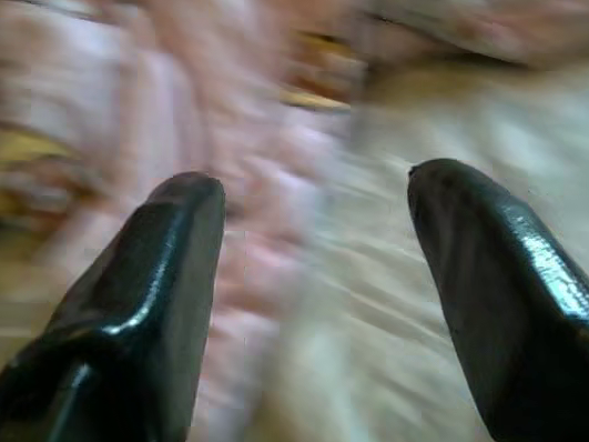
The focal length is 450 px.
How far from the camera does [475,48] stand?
327 mm

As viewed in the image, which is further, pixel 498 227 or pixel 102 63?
pixel 102 63

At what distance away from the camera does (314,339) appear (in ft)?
0.713

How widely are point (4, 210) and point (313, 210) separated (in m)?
0.156

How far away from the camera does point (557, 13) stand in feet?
1.038

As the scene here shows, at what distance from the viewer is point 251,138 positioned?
0.264 m

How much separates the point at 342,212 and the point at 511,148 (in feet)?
0.420

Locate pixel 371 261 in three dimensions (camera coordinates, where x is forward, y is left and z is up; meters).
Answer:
(0.250, -0.043, -0.023)

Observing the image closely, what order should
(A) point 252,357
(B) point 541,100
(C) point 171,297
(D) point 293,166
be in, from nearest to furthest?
(C) point 171,297 < (A) point 252,357 < (D) point 293,166 < (B) point 541,100

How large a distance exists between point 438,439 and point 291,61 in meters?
0.231

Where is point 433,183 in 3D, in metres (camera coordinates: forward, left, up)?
(0.090, -0.028, 0.007)

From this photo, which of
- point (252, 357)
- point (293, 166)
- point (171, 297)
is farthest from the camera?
point (293, 166)

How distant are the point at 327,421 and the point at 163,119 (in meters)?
0.177

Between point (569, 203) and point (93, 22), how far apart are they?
309mm

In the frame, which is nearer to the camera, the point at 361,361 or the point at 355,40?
the point at 361,361

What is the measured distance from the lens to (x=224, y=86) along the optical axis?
28.0cm

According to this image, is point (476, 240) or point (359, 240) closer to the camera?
point (476, 240)

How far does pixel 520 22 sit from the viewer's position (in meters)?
0.317

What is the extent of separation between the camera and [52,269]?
231 millimetres

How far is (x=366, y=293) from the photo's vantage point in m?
0.239

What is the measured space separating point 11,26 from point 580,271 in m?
0.321

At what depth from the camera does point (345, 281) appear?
24.0 centimetres

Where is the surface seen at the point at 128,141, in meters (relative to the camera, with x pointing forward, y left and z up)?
(0.248, 0.090, 0.043)
